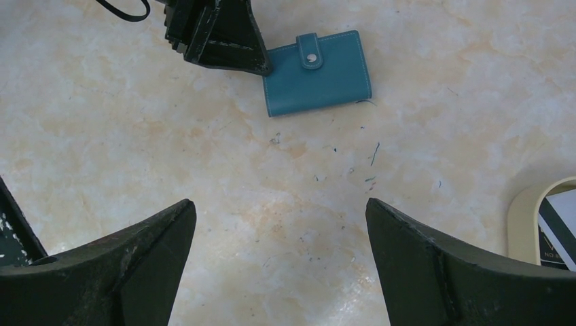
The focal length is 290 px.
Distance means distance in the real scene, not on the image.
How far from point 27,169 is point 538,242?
50.7 centimetres

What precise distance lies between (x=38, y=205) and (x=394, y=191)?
38.6cm

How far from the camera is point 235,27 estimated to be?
9.41 inches

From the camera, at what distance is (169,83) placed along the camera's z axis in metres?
0.333

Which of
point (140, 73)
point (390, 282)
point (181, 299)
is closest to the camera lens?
point (390, 282)

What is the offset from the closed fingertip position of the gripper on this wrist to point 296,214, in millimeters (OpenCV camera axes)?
(12, 28, 140)

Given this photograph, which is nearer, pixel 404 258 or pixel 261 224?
pixel 404 258

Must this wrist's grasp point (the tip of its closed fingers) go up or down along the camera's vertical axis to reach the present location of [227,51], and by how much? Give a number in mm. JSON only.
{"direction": "up", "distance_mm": 119}

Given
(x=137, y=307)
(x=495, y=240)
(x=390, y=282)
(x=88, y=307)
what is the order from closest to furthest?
(x=88, y=307) < (x=137, y=307) < (x=390, y=282) < (x=495, y=240)

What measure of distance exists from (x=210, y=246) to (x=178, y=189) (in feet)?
0.228

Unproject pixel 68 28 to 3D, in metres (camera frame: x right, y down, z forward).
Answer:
(-0.277, -0.172, 0.365)

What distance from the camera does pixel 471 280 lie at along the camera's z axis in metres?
0.066

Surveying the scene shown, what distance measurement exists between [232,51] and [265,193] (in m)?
0.136

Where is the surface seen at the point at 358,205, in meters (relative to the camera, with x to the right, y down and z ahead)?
(0.068, 0.039, 0.283)

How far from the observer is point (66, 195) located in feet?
1.064

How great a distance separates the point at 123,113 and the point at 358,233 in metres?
0.288

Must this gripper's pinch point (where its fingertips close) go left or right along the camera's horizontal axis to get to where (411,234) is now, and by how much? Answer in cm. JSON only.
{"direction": "right", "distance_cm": 4.5}

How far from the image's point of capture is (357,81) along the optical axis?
286mm

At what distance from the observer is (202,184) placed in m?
0.306

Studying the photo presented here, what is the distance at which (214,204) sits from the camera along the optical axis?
30.1 centimetres

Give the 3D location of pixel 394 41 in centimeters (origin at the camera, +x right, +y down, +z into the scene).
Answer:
(11.2, -13.1, 30.8)

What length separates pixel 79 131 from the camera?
1.104 feet

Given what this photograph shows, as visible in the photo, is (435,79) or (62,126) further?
(62,126)

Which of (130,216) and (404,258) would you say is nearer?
(404,258)

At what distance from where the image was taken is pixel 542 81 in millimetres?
282

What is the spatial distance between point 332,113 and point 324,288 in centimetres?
17.1

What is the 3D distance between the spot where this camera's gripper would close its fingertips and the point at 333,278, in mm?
158
